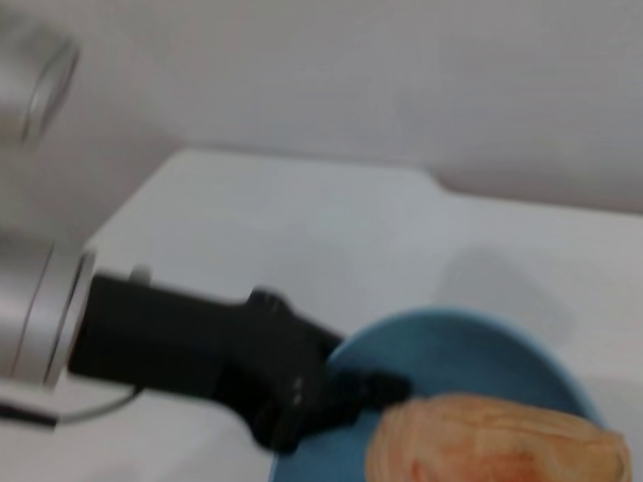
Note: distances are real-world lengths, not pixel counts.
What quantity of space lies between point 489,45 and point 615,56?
2.86 inches

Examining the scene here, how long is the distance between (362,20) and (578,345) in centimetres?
24.5

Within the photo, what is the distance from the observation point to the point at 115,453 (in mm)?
474

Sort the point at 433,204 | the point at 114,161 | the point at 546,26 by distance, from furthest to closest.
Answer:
the point at 114,161 > the point at 433,204 > the point at 546,26

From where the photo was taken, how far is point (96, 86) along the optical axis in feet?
2.415

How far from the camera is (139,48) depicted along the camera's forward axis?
618 mm

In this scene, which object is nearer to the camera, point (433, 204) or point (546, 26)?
point (546, 26)

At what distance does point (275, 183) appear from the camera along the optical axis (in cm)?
63.1

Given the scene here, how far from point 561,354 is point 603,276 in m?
0.056

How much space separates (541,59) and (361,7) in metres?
0.120

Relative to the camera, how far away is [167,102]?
689 mm

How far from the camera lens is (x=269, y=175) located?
64.8 cm

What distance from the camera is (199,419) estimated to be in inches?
17.95

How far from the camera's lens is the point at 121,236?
0.713 meters

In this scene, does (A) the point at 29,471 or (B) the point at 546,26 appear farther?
(A) the point at 29,471

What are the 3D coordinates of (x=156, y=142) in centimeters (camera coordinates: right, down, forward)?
(-20.0, -11.9, 78.8)

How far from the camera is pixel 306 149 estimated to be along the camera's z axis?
61.1cm

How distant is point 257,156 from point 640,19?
43.0 centimetres

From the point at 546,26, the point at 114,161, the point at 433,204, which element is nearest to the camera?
the point at 546,26

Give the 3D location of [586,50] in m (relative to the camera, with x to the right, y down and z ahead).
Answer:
(0.144, -0.104, 0.351)

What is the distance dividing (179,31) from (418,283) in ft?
1.005

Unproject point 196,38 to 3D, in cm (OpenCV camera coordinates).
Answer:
(-10.7, -17.4, 55.7)

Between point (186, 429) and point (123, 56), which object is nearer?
point (186, 429)
